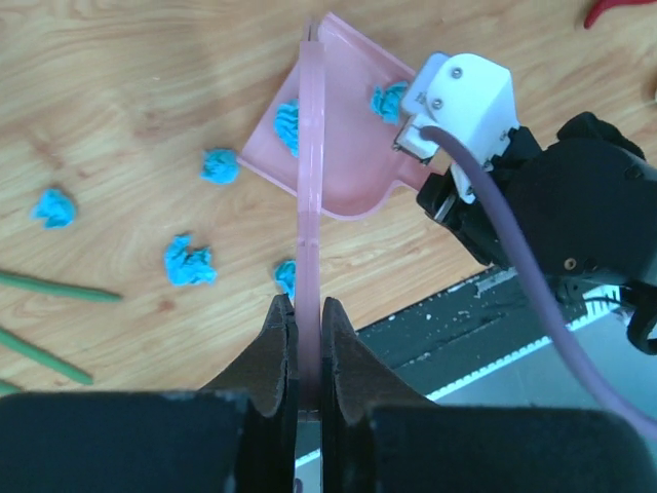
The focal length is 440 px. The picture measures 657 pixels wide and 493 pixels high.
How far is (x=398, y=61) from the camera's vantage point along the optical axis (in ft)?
1.240

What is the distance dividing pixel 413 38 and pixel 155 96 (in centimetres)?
23.9

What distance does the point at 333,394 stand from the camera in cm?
7.0

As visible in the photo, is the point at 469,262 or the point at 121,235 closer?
the point at 121,235

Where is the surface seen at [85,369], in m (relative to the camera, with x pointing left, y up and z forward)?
(0.239, -0.121, 0.426)

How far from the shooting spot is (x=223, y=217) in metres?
0.418

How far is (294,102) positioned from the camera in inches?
15.57

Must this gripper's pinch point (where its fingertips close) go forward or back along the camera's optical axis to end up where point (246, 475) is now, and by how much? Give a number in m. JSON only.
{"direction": "back", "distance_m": 0.112}

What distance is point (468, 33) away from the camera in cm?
42.6

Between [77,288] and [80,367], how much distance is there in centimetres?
8.4

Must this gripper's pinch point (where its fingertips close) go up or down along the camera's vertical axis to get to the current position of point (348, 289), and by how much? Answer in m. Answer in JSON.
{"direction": "down", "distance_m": 0.026}

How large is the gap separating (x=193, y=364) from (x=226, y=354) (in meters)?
0.034

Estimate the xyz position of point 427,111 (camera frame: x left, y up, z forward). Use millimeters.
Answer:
(-54, 73, 243)

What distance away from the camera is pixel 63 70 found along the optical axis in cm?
35.4

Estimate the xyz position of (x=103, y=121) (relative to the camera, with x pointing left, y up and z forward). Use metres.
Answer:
(0.192, 0.106, 0.371)

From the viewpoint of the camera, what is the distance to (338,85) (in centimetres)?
38.8

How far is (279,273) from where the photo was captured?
0.432 meters

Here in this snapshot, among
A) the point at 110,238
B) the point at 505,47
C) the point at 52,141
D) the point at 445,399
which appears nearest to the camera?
the point at 52,141

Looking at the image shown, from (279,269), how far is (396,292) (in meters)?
0.135

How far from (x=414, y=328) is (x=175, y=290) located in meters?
0.261

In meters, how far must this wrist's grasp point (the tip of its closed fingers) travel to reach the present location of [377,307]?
0.345

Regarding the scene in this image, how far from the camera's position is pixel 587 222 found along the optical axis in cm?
17.1

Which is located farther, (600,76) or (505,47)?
(600,76)

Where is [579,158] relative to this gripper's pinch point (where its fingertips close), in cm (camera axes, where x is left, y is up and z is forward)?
(-10.4, 5.3, 2.7)

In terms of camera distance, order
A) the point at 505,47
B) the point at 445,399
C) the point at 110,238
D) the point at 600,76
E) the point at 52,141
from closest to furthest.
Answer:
the point at 52,141
the point at 110,238
the point at 505,47
the point at 600,76
the point at 445,399

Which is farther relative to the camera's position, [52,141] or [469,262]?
[469,262]

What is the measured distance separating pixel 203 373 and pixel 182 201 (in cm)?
18.1
